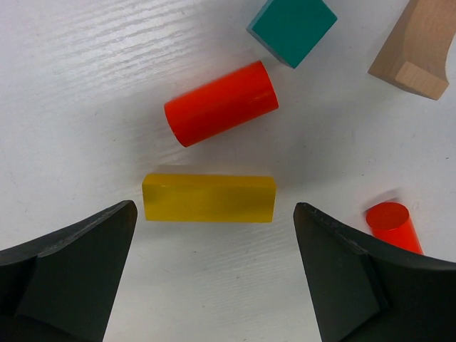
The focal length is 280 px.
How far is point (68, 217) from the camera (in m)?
0.17
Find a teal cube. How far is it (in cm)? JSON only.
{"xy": [288, 26], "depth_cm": 11.0}
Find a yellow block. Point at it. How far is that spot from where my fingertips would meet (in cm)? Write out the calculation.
Where the fingertips would meet: at (215, 207), depth ≈ 14.9 cm
Yellow block: at (174, 197), depth ≈ 15.4 cm
Ahead = object depth − fingertip depth = 15.4 − 14.9 = 0.5 cm
Right of the fingertips ≈ -2.2 cm
Down from the fingertips ≈ -0.5 cm
Total distance = √(ahead² + right² + down²) = √(0.5² + (-2.2)² + (-0.5)²) = 2.3 cm
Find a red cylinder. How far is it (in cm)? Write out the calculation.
Location: (239, 96)
Edge pixels: (170, 126), (271, 83)
Size in the image = √((271 − 170)² + (126 − 83)²) = 110 px
True size ≈ 4.9 cm
Depth = focal length × true size ÷ size in the image = 280 × 4.9 ÷ 110 = 12.5 cm
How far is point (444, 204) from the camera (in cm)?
17.9
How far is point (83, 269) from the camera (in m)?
0.10
